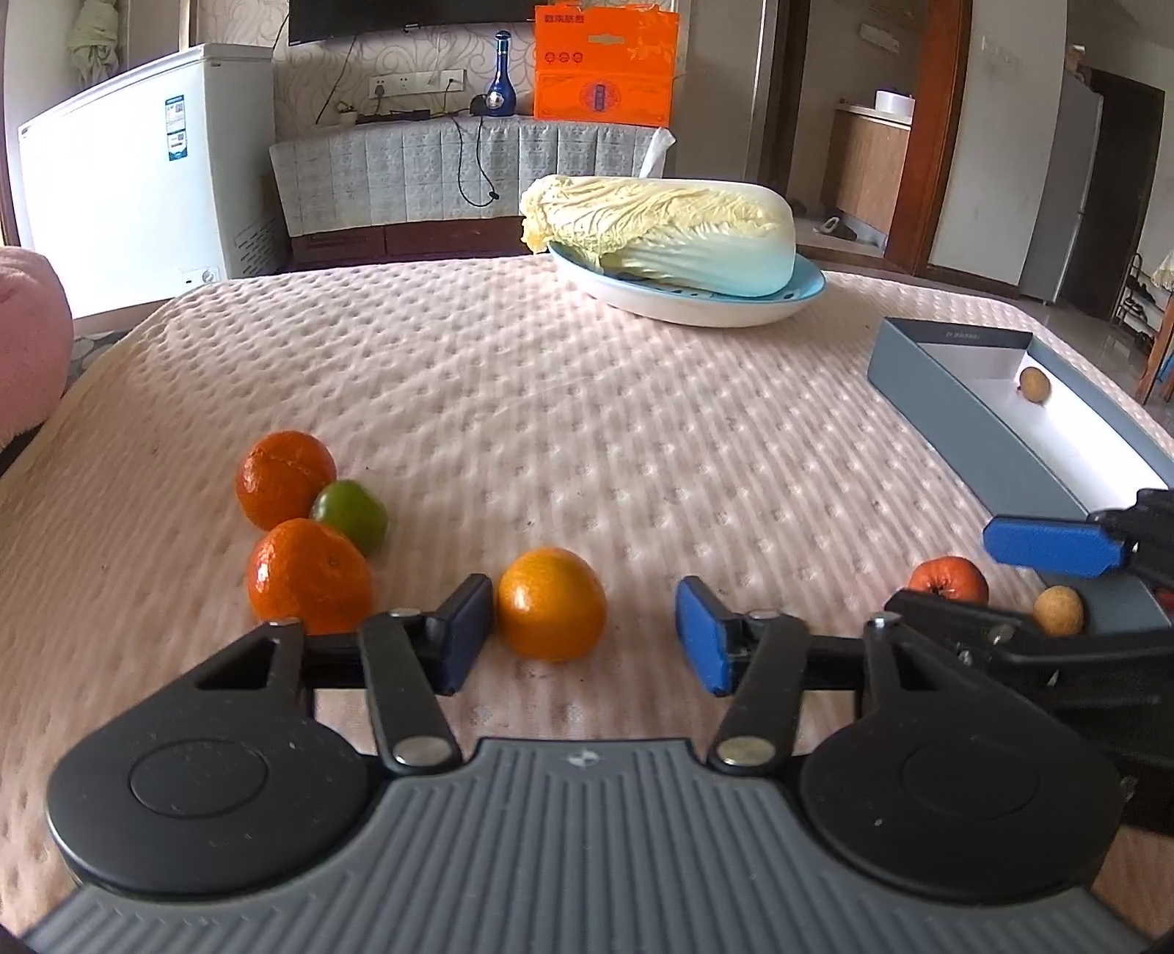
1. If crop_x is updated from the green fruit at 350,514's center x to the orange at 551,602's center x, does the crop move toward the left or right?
Right.
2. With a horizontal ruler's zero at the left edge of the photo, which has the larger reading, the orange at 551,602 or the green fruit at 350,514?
The orange.
